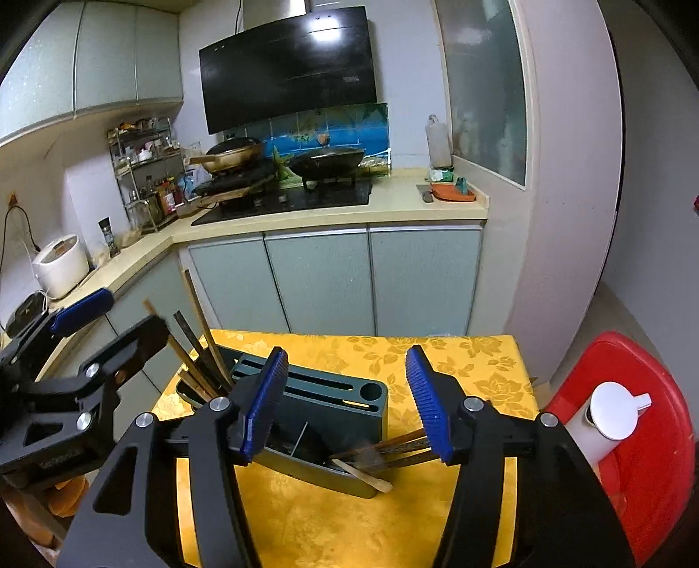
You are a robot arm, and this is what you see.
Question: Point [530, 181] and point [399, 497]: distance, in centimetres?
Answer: approx 63.0 cm

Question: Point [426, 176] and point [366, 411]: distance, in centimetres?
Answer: approx 124.2 cm

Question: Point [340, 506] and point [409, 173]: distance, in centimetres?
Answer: approx 133.4 cm

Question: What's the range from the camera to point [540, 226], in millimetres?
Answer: Its depth is about 496 mm.

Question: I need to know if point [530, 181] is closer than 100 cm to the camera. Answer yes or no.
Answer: yes

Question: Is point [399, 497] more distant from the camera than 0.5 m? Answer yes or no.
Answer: no

